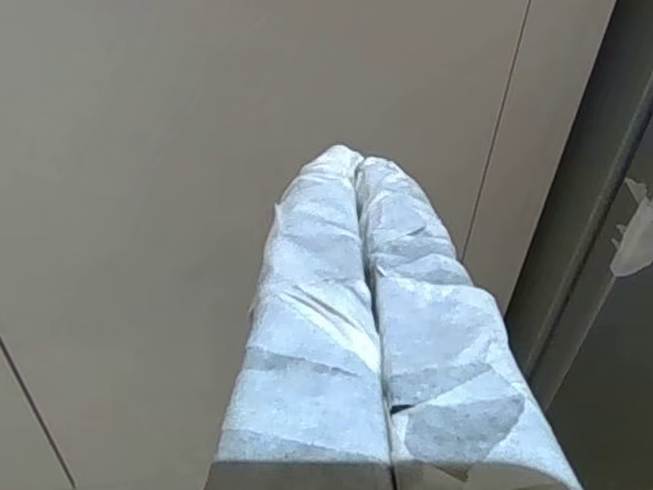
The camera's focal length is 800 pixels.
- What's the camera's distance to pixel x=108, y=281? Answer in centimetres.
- Roughly 72.0 cm from the viewpoint.
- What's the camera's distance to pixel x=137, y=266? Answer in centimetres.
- Roughly 70.9 cm from the viewpoint.
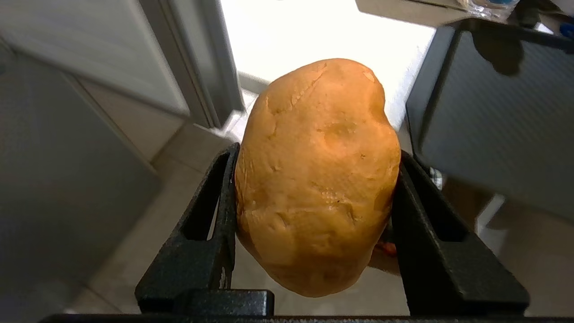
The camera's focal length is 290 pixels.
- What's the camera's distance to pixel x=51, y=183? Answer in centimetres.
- Roughly 81.0 cm from the viewpoint.
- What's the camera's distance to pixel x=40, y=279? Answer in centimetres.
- Roughly 89.2 cm from the viewpoint.
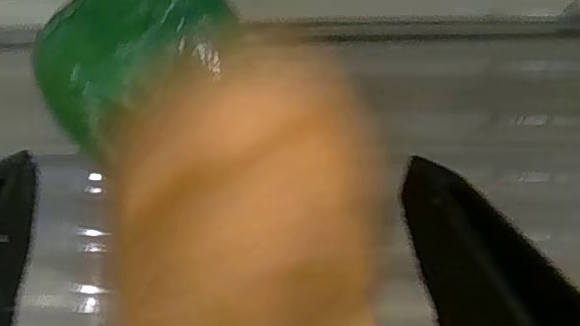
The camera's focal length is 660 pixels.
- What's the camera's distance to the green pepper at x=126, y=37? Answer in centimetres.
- Roughly 21.0 cm from the viewpoint.
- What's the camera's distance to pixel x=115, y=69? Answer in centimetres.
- Roughly 21.0 cm from the viewpoint.
